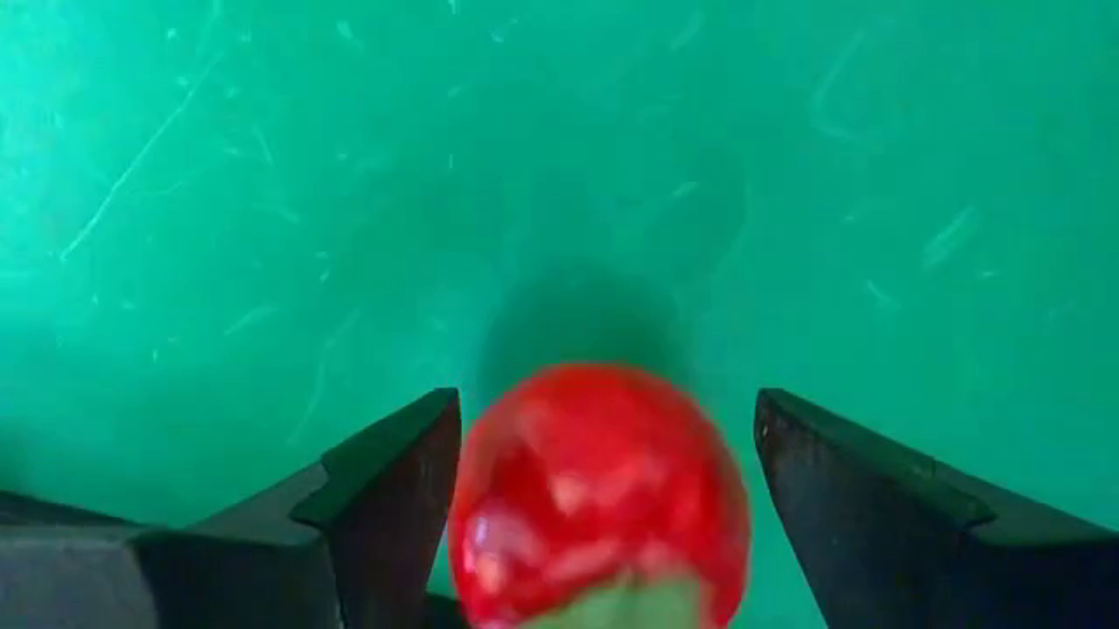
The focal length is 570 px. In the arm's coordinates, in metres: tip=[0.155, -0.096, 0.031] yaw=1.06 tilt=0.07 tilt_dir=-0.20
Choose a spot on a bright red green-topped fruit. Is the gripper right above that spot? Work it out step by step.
Bright red green-topped fruit: at (595, 498)
Spot straight below the gripper: (605, 362)
Error right in the picture: about -0.004 m
Error up in the picture: about -0.017 m
Picture right, in the arm's axes = (cos(yaw), sin(yaw)) = (cos(1.06), sin(1.06)) = (0.489, 0.872)
Picture up, in the arm's axes = (-sin(yaw), cos(yaw)) = (-0.872, 0.489)
Move = error right * picture right + error up * picture up = -0.004 * (0.489, 0.872) + (-0.017) * (-0.872, 0.489) = (0.013, -0.012) m
Target = tip + move = (0.155, -0.096) + (0.013, -0.012) = (0.168, -0.108) m
Distance to move = sqrt(0.013^2 + (-0.012)^2) = 0.018 m
Lined up (within 0.02 m)? 0.018 < 0.02, so yes
